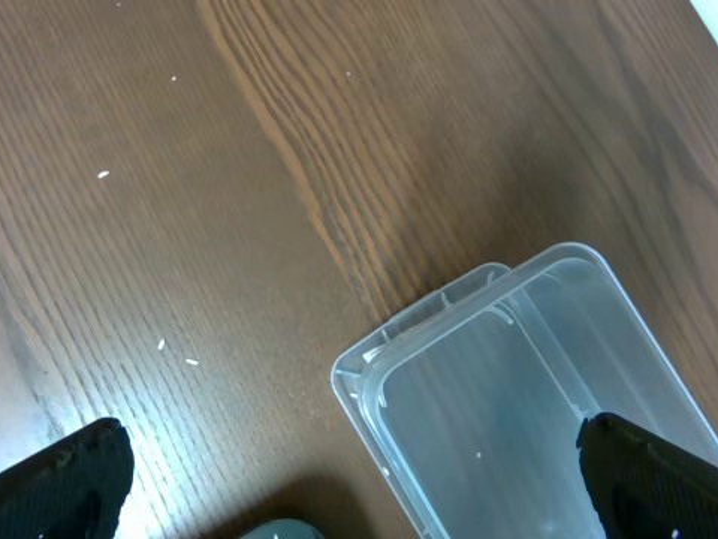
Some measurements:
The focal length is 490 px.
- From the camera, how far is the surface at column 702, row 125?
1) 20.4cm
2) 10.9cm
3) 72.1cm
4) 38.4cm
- 4
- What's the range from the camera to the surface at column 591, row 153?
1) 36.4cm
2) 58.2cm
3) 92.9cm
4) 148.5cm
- 1
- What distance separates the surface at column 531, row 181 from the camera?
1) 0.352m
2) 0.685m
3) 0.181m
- 1
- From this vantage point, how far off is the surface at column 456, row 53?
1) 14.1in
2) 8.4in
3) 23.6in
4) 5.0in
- 1
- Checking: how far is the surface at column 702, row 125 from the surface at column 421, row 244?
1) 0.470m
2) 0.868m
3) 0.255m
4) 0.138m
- 3
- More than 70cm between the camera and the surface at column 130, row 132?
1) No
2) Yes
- 1
